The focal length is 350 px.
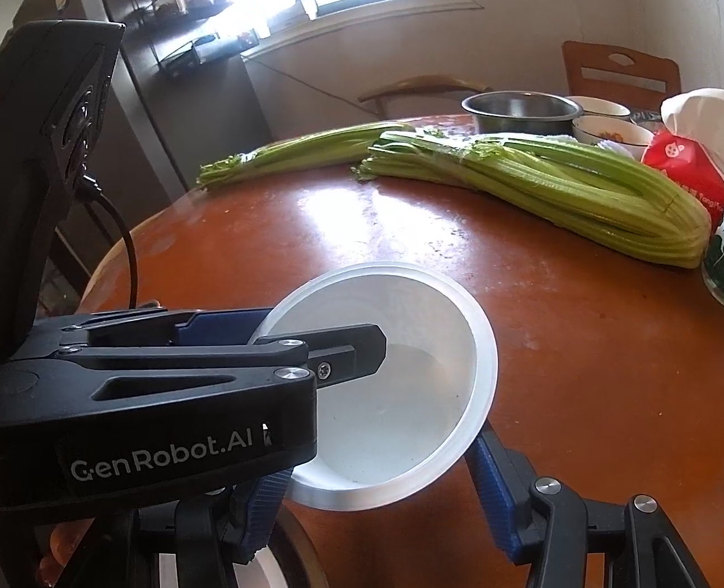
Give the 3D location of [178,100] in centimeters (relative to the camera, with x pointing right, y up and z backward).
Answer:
(-57.6, 61.5, -84.4)

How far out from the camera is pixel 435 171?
36.7cm

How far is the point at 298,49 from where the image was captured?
1.070 meters

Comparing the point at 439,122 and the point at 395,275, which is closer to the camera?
the point at 395,275

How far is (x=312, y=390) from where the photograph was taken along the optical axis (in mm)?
65

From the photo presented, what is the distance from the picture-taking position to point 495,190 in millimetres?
305

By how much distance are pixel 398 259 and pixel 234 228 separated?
25.3 cm

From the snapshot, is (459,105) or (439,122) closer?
(439,122)

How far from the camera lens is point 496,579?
0.111 m

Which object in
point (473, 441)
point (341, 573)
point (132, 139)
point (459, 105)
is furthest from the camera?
point (459, 105)

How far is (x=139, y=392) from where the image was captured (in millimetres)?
54

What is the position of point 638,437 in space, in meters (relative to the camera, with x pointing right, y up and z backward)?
(0.154, -0.076, -0.134)

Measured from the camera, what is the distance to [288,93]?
3.969ft

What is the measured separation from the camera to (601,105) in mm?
383

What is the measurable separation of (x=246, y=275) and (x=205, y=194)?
358mm

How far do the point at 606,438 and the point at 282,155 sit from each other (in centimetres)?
54.5

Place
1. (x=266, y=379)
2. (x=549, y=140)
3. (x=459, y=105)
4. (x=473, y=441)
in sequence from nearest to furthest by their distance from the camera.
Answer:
(x=266, y=379) → (x=473, y=441) → (x=549, y=140) → (x=459, y=105)

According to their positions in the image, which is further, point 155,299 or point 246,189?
point 246,189

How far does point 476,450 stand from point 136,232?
869 millimetres

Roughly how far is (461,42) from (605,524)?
4.341ft

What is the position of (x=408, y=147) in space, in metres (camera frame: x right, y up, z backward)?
(0.051, 0.172, -0.374)

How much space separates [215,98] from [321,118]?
1.456 ft

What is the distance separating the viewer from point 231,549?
0.191 feet
